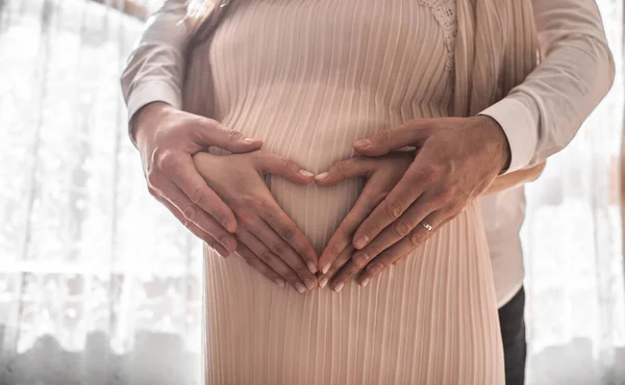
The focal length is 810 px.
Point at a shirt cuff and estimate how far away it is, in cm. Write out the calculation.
Pixel: (517, 129)
Opposite edges: (506, 97), (527, 164)
Apparent span = √((527 − 506)² + (164 − 97)²) = 70 px
Actual span ≈ 7.0 cm
Distance = focal length × actual span / apparent span = 810 × 7.0 / 70 = 81.0 cm
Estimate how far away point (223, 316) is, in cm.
84.4
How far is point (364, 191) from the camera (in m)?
0.783
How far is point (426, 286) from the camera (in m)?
0.801
